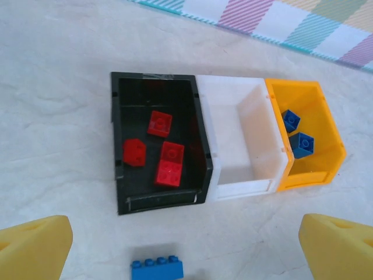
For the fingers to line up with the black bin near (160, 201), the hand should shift 3cm left.
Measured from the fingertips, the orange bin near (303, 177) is 35cm away.
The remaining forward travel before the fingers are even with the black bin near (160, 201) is 17cm.
